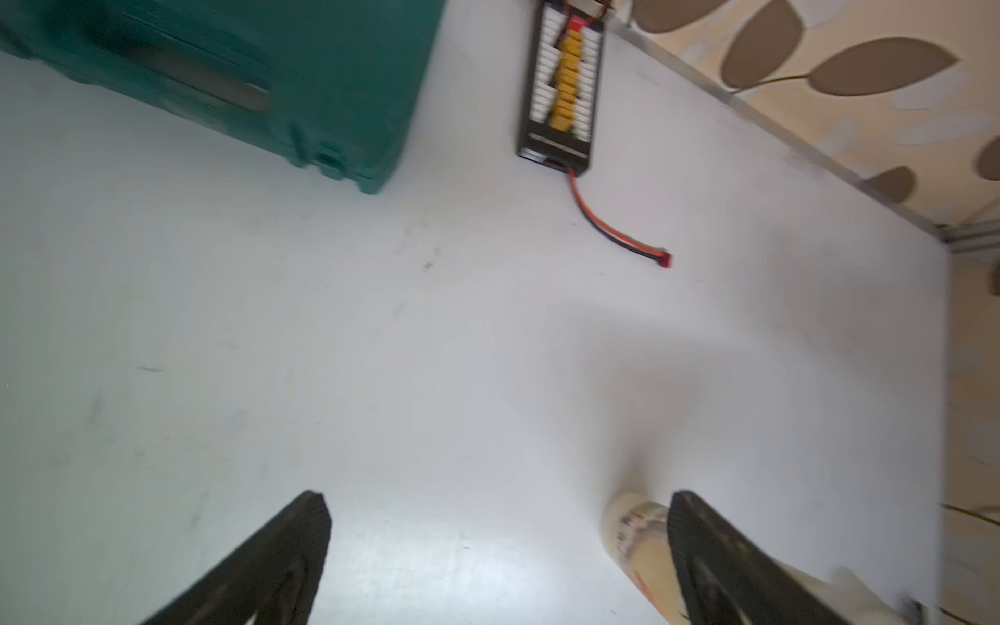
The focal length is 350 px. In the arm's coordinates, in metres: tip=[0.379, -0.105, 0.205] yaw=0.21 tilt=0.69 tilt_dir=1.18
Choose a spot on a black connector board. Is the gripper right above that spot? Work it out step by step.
Black connector board: pixel (567, 40)
Where the gripper would land: (394, 403)
Error right in the image ≈ 0.132 m
Error up in the image ≈ 0.286 m
Image right, in the arm's axes = (cos(yaw), sin(yaw)) = (cos(0.21), sin(0.21)) = (0.978, 0.208)
Image up, in the arm's axes = (-sin(yaw), cos(yaw)) = (-0.208, 0.978)
Move = error right · image right + error up · image up = 0.132 · (0.978, 0.208) + 0.286 · (-0.208, 0.978) = (0.070, 0.307) m
Target = tip + move = (0.379, -0.105) + (0.070, 0.307) = (0.449, 0.202) m
Distance to move = √(0.070² + 0.307²) = 0.315 m
Lined up (within 0.02 m)? 0.315 ≥ 0.02, so no
